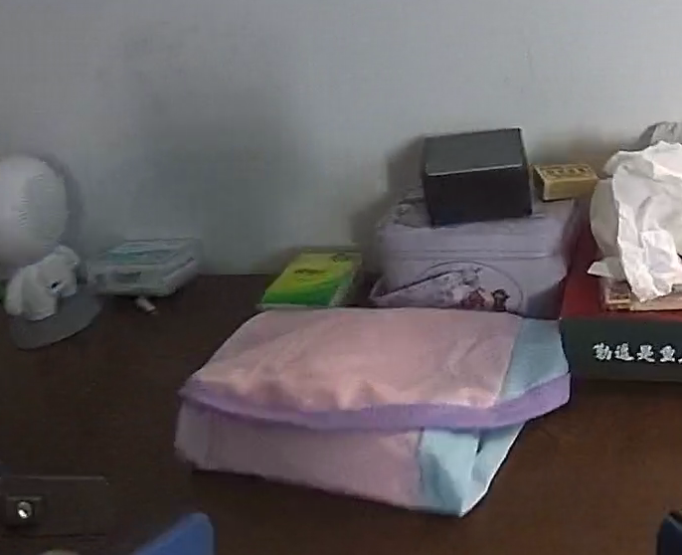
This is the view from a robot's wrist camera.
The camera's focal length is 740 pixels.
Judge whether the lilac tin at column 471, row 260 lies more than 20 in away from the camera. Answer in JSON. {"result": false}
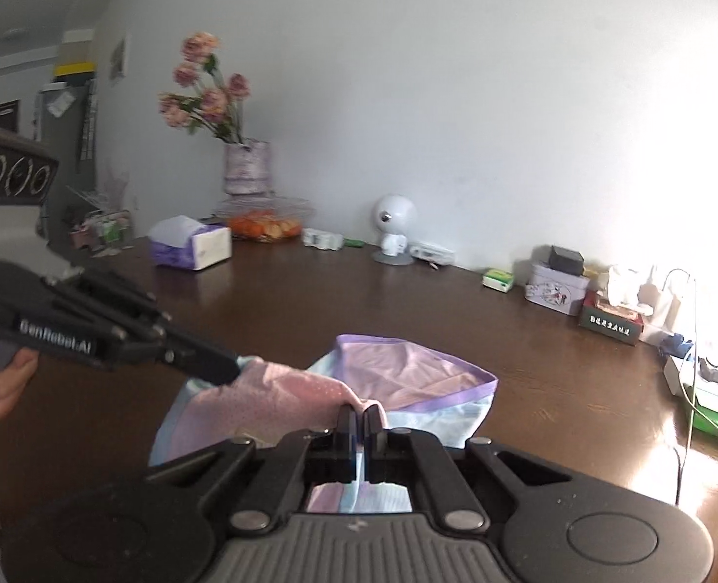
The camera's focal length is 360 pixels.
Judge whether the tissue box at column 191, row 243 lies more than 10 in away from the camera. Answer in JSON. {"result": true}
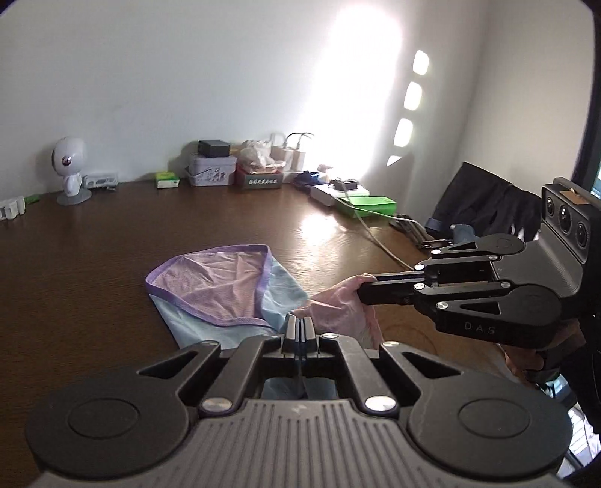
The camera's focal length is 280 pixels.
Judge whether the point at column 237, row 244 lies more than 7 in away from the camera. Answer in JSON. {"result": true}
